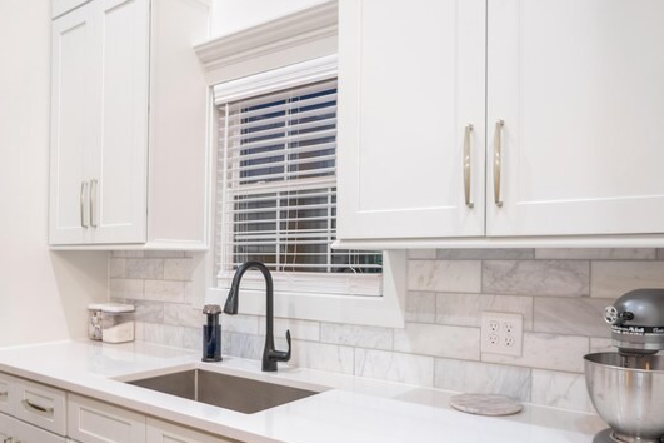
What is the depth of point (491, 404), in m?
1.48
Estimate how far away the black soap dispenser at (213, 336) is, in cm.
211.5
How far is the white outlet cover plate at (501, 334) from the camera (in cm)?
157.8
